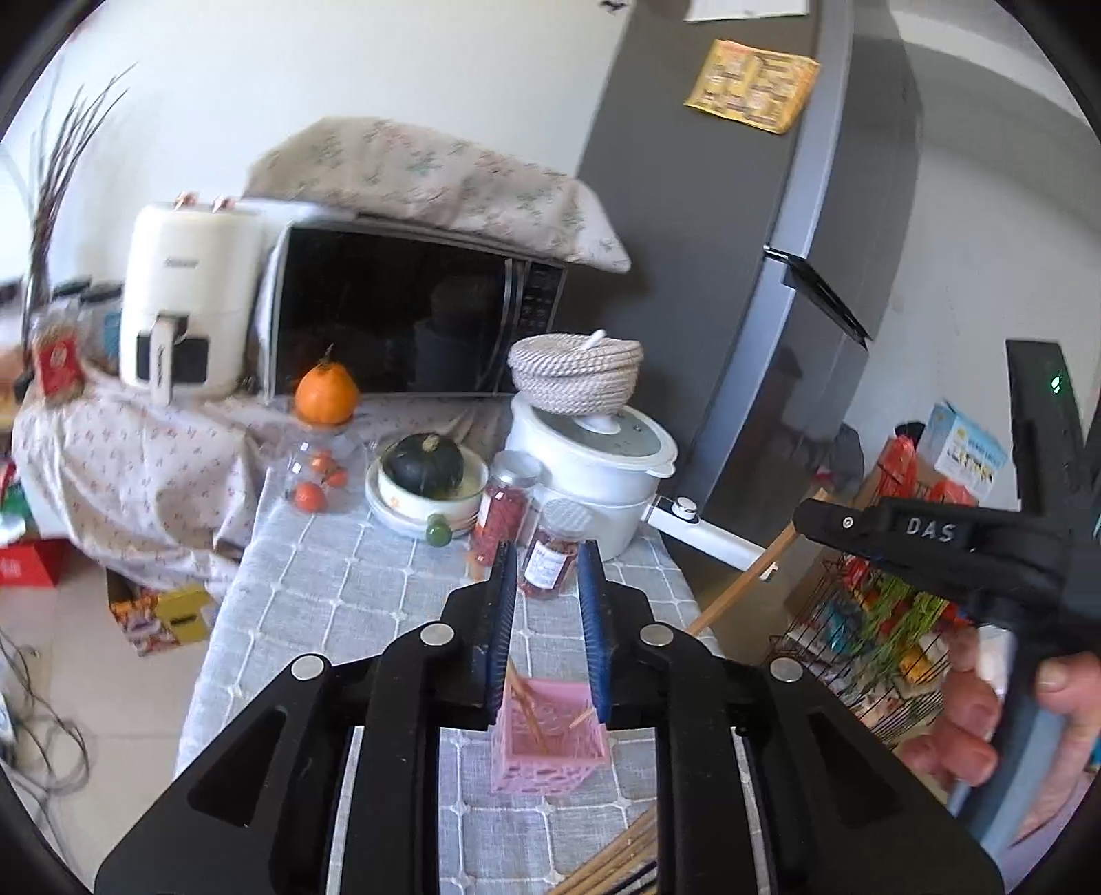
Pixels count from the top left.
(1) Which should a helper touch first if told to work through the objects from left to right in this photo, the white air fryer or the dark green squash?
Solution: The white air fryer.
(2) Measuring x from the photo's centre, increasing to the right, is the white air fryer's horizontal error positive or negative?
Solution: Negative.
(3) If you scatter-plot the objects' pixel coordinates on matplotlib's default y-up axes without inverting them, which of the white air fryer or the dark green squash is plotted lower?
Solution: The white air fryer.
